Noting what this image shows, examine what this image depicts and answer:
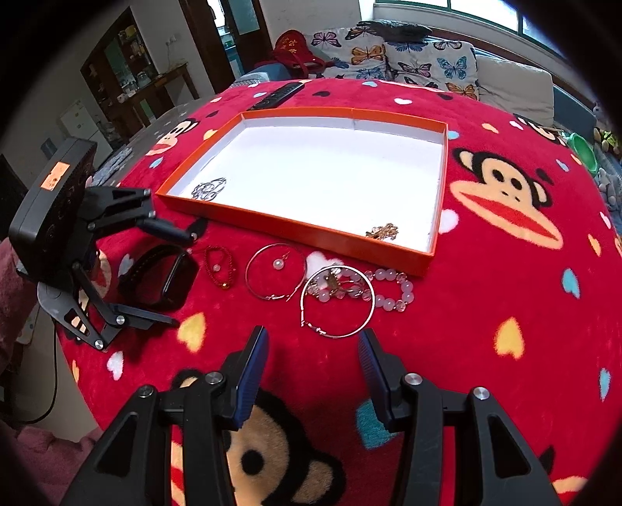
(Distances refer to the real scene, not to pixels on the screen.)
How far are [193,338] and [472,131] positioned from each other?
40.9 cm

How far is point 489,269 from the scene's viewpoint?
147mm

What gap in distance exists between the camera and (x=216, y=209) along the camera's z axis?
196mm

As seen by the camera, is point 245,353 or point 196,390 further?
point 245,353

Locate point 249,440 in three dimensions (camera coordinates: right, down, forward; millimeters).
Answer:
(-40, 110, 120)

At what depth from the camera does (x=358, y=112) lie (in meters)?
0.239

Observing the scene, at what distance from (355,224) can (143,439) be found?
0.610 feet

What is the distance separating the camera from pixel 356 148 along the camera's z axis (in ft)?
0.780

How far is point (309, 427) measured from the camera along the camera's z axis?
121 mm

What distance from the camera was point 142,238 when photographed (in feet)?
0.773

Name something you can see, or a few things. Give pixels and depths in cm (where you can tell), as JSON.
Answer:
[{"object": "silver hoop", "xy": [337, 302]}, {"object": "red cord", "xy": [222, 268]}, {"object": "pink beads", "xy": [389, 292], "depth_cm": 15.5}, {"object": "orange box", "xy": [296, 223], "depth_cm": 15.9}, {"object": "remote", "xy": [278, 95], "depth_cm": 34.5}]

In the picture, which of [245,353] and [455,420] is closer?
[455,420]

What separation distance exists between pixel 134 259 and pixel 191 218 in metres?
0.088

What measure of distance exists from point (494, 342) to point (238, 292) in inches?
7.49

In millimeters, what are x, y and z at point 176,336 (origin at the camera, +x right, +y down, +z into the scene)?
(-109, 54, 165)

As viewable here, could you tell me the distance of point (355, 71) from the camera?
1.126 meters

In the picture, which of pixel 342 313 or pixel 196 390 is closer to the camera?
pixel 196 390

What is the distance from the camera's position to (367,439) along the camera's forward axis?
11.1cm
